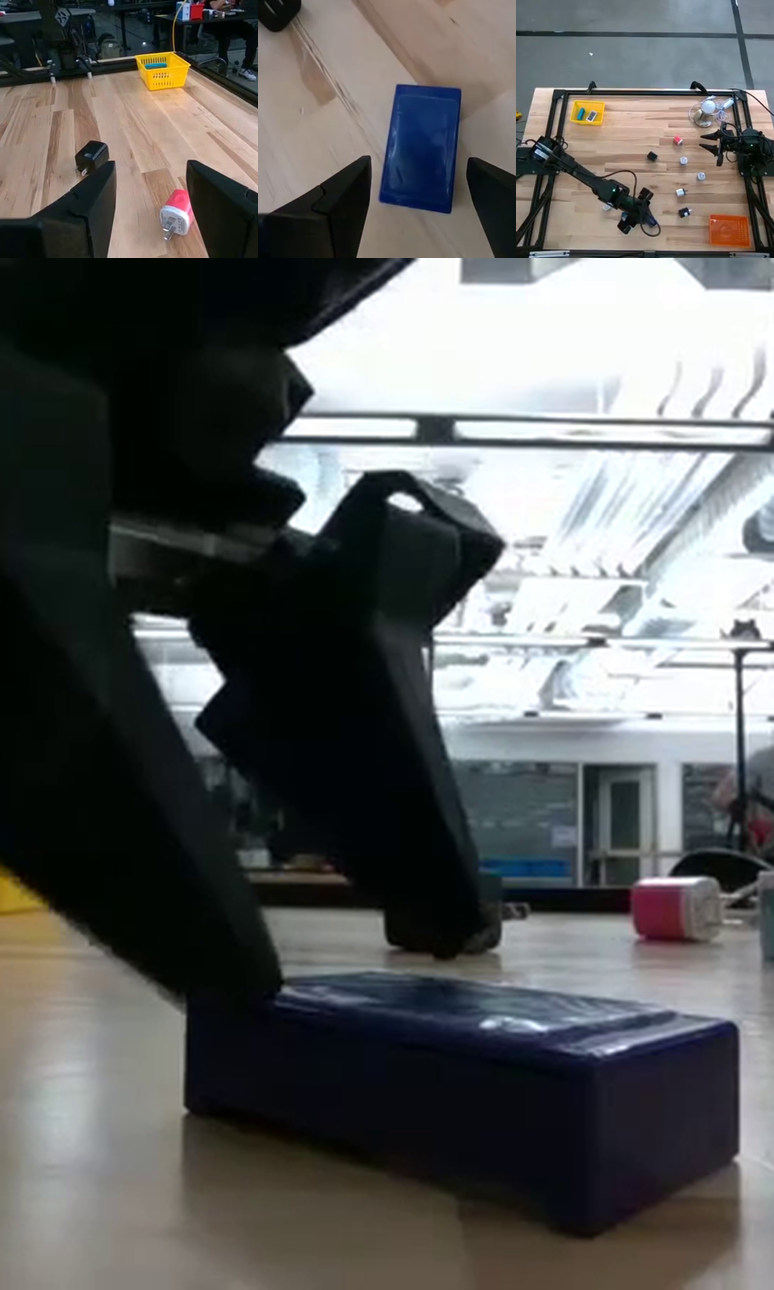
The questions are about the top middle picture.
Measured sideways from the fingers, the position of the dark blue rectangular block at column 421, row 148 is 0.1 centimetres right.
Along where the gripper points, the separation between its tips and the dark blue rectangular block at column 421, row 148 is 0.6 centimetres.
